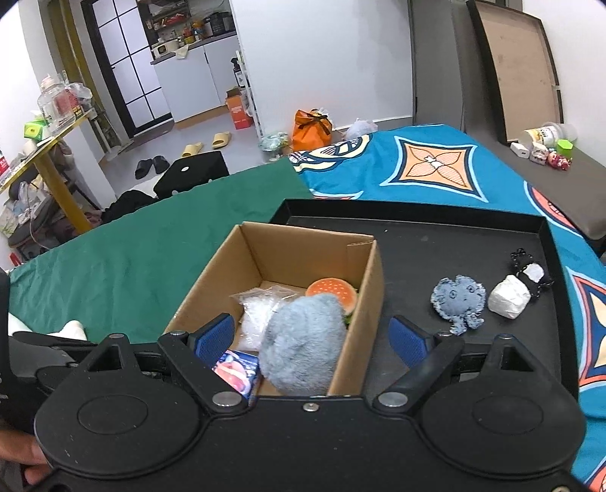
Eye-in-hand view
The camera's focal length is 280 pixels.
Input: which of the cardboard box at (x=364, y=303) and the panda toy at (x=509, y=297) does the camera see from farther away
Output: panda toy
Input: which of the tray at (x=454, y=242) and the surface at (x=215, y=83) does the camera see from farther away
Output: surface at (x=215, y=83)
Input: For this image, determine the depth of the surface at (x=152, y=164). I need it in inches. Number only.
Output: 72.0
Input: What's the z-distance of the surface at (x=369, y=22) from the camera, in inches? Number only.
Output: 42.6
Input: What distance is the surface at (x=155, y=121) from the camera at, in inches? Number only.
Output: 100.8
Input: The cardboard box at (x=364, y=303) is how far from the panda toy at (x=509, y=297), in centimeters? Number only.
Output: 17.8
